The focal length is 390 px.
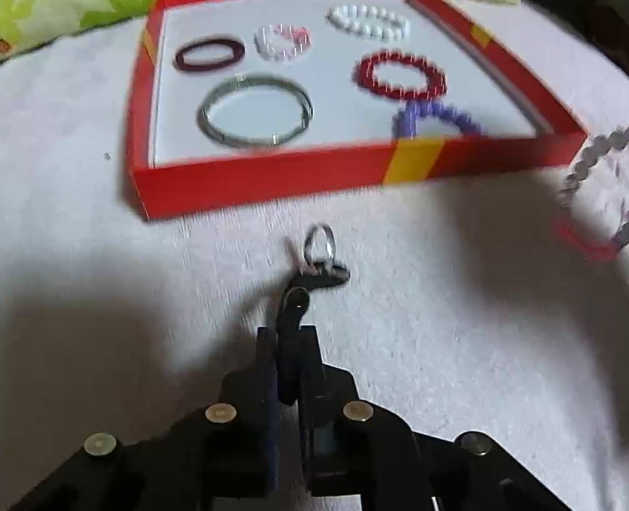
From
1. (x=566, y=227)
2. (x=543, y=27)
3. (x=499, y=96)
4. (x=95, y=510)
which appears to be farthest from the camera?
(x=543, y=27)

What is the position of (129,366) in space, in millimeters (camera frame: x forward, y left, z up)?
(129, 69, -43)

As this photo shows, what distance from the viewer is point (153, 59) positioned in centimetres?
21.9

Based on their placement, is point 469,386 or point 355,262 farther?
point 355,262

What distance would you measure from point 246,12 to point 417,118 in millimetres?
193

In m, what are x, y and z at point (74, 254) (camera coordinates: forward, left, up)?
(0.151, 0.110, 0.000)

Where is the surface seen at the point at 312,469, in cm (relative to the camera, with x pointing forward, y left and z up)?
(7.0, 0.0, -4.4)

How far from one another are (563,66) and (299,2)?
30.6cm

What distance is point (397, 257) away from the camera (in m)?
0.165

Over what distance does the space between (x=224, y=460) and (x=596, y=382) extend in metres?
0.168

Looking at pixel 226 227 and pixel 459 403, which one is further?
pixel 226 227

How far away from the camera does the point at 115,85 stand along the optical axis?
226 millimetres

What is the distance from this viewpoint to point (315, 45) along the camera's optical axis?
256 mm

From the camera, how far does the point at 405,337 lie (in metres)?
0.146

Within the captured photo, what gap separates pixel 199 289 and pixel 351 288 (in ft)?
0.201

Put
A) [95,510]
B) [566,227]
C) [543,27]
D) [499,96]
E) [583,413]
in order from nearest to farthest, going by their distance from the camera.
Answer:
[95,510] → [583,413] → [566,227] → [499,96] → [543,27]

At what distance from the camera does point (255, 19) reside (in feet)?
0.912

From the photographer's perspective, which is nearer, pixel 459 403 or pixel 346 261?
pixel 459 403

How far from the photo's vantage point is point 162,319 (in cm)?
14.1

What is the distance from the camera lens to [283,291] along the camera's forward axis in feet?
0.500

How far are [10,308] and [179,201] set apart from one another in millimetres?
95

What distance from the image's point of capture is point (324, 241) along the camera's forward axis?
168mm

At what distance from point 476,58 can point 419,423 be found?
0.964 feet
